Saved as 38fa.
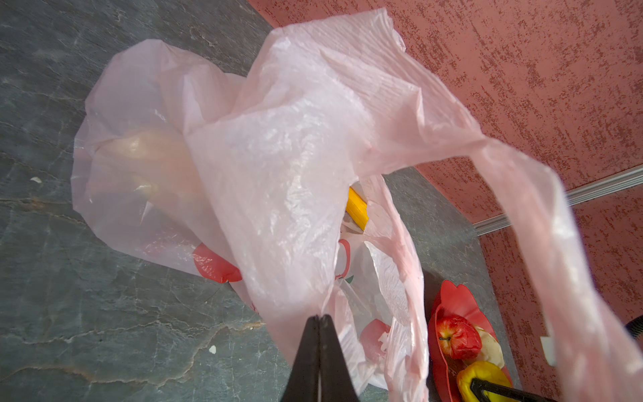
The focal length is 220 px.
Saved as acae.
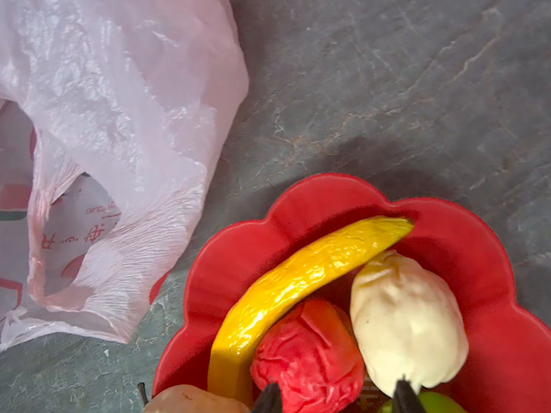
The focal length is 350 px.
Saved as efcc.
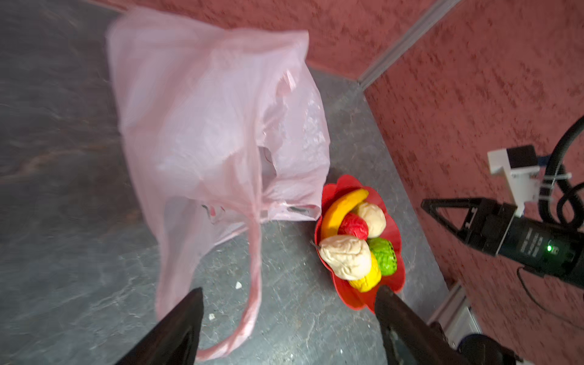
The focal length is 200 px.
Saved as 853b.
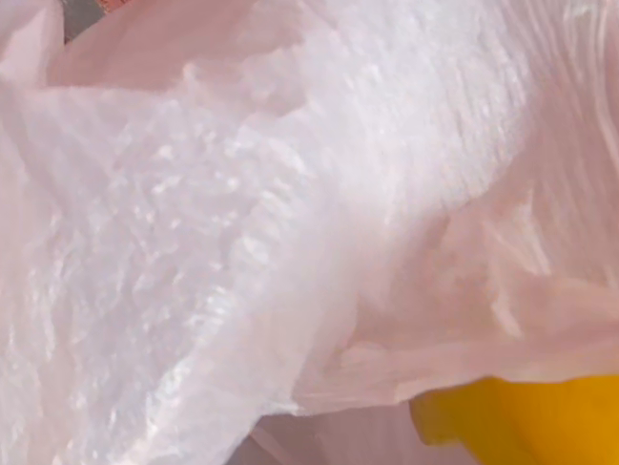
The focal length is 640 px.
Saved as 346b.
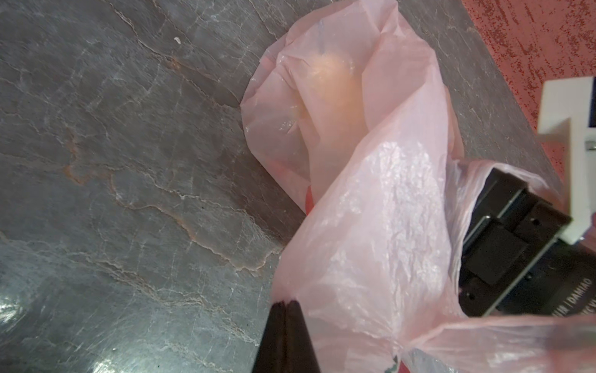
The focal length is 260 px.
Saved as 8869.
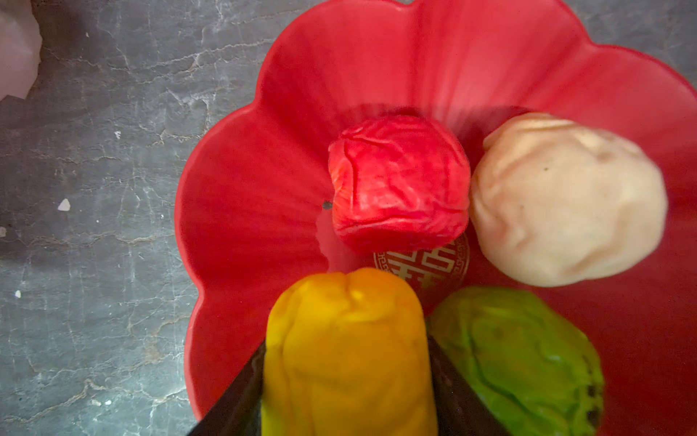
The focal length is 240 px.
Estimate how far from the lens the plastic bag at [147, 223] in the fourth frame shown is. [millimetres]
89 millimeters.

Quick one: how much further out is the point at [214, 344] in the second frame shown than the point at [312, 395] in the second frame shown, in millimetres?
51 millimeters.

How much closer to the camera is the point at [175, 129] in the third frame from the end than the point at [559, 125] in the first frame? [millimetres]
480 millimeters.

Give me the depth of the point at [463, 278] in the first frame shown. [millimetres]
607 millimeters.

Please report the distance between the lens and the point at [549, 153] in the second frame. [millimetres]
214 millimeters.

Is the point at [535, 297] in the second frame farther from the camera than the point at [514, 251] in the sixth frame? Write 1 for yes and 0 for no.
1

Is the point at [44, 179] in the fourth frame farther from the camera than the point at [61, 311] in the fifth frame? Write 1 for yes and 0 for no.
0

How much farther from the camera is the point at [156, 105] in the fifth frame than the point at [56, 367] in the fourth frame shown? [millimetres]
103 millimeters.

